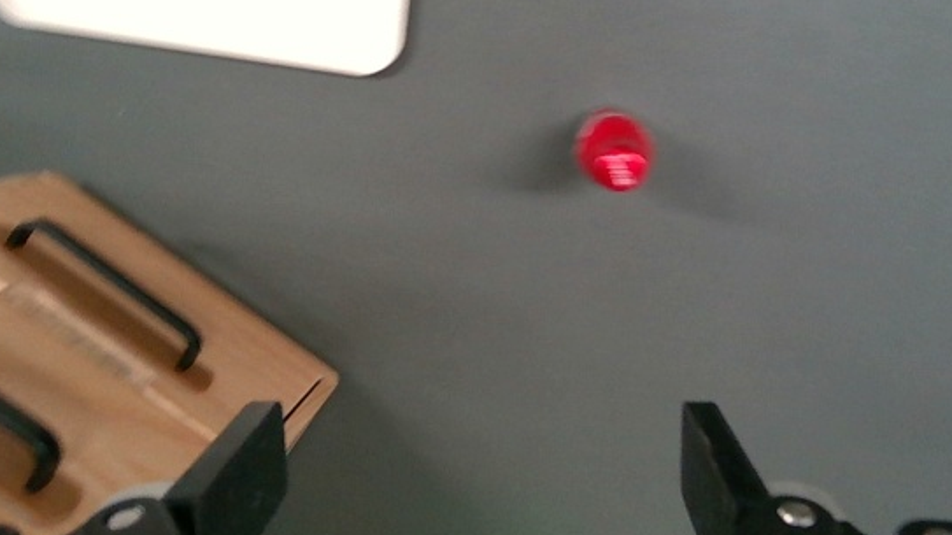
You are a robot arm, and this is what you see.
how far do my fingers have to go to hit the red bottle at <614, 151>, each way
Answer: right: 0.066 metres; up: 0.039 metres; forward: 0.262 metres
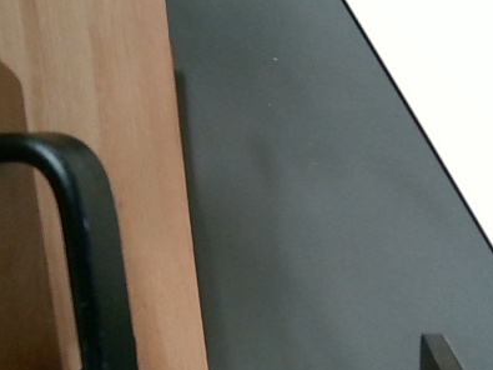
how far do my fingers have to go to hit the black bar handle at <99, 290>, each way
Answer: left: 0.034 metres; up: 0.035 metres; back: 0.048 metres
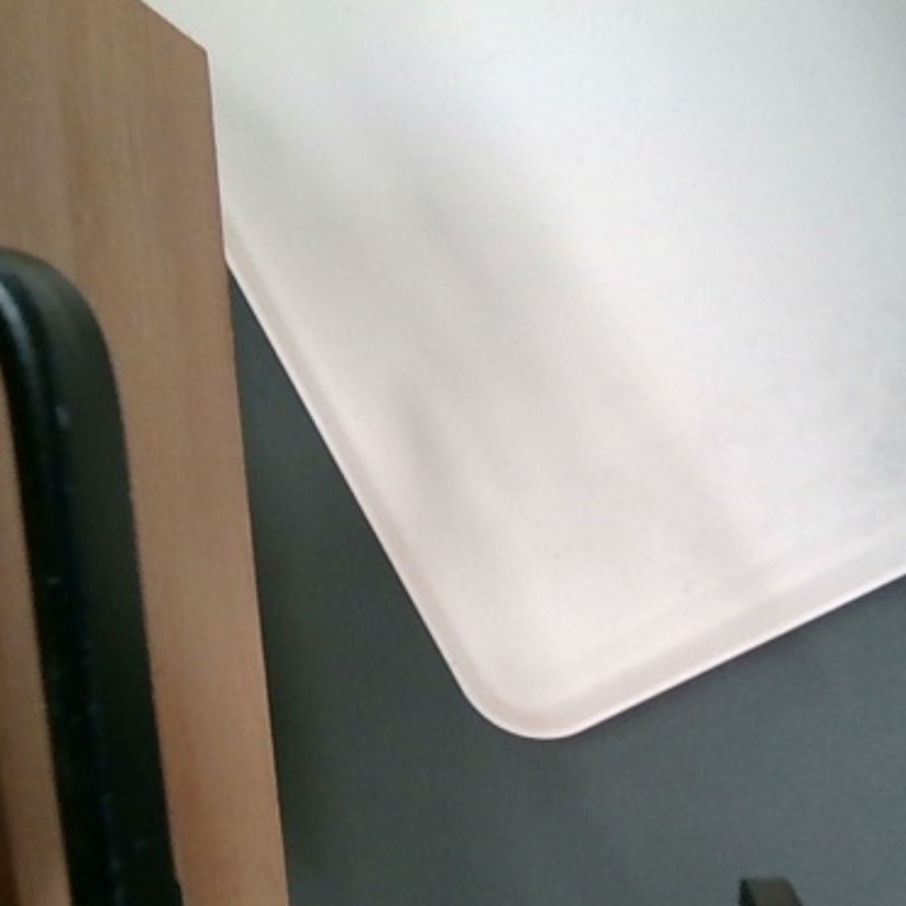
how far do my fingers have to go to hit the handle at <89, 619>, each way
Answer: left: 0.037 metres; up: 0.054 metres; back: 0.044 metres
